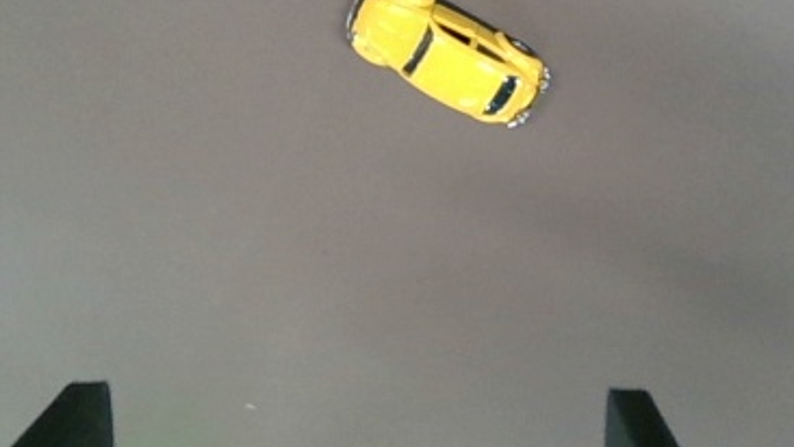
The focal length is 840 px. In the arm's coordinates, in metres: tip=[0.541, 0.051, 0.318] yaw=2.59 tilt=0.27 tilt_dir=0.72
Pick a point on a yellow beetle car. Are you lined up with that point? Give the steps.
Yellow beetle car: at (456, 59)
Where the gripper would land: (440, 7)
Offset right in the image ~ 0.009 m
Offset up in the image ~ -0.023 m
Image right, in the arm's axes = (cos(yaw), sin(yaw)) = (cos(2.59), sin(2.59)) = (-0.852, 0.524)
Image up, in the arm's axes = (-sin(yaw), cos(yaw)) = (-0.524, -0.852)
Move = offset right * image right + offset up * image up = 0.009 * (-0.852, 0.524) + (-0.023) * (-0.524, -0.852) = (0.004, 0.024) m
New position = tip + move = (0.541, 0.051) + (0.004, 0.024) = (0.545, 0.075) m
Distance to move = sqrt(0.004**2 + 0.024**2) = 0.024 m
Lined up (within 0.02 m)? 0.024 >= 0.02, so no
